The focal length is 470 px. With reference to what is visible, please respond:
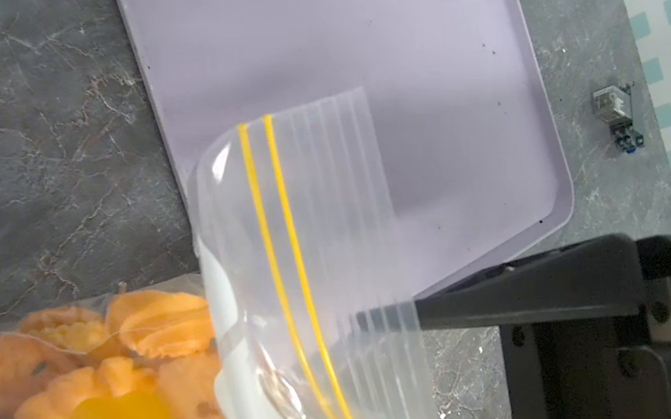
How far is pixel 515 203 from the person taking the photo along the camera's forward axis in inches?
17.21

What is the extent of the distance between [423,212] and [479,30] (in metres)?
0.186

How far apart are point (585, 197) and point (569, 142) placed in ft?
0.184

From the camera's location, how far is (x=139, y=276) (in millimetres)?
222

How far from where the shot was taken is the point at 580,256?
0.154 metres

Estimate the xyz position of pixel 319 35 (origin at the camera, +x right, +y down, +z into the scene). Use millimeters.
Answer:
(-14, -109, 328)

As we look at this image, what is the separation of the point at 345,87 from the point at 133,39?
0.474ft

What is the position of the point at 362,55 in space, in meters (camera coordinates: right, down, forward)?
(0.016, -0.102, 0.351)

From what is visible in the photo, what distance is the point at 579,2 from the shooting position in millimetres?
599

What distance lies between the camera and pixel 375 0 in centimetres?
37.0

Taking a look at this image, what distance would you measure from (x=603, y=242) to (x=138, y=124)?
20.9cm

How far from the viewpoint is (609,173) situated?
0.568 meters

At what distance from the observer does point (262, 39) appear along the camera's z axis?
298mm

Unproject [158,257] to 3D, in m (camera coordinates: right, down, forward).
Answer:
(-0.092, 0.023, 0.230)

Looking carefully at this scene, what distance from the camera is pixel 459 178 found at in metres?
0.395

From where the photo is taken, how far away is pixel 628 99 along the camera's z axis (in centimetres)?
58.1

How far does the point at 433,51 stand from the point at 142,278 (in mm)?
293
